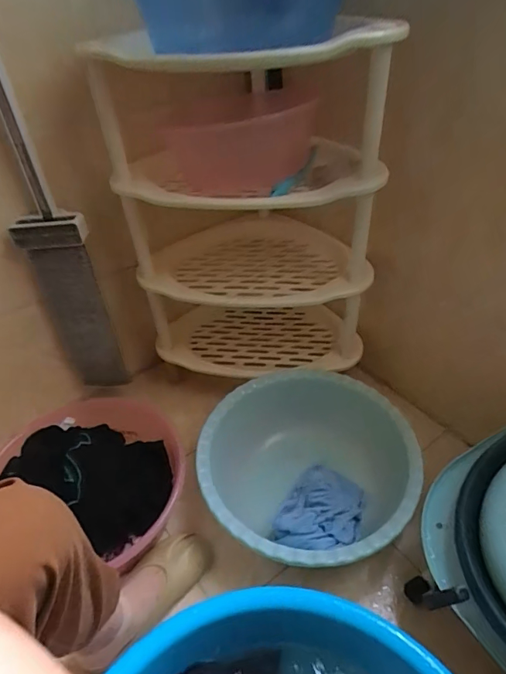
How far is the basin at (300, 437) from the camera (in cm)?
78.6
